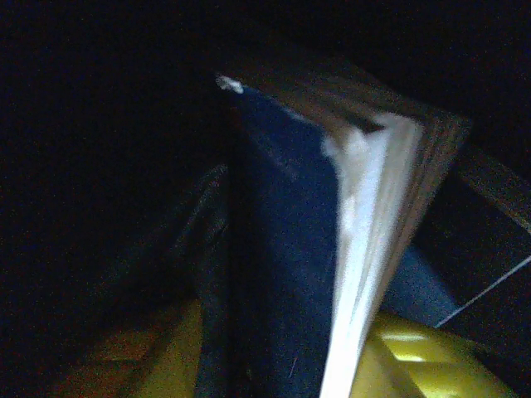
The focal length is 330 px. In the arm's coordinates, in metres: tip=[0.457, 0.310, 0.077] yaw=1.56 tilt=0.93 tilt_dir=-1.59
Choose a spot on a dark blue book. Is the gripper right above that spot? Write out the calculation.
Dark blue book: pixel (281, 249)
Spot straight below the gripper: (294, 301)
Error right in the image ≈ -0.007 m
Error up in the image ≈ 0.014 m
Image right, in the arm's axes = (cos(yaw), sin(yaw)) = (cos(1.56), sin(1.56)) = (0.011, 1.000)
Image up, in the arm's axes = (-sin(yaw), cos(yaw)) = (-1.000, 0.011)
Move = error right * image right + error up * image up = -0.007 * (0.011, 1.000) + 0.014 * (-1.000, 0.011) = (-0.014, -0.007) m
Target = tip + move = (0.457, 0.310) + (-0.014, -0.007) = (0.443, 0.303) m
Length of the move = sqrt((-0.014)^2 + (-0.007)^2) = 0.016 m
Lined up (within 0.02 m)? 0.016 < 0.02, so yes
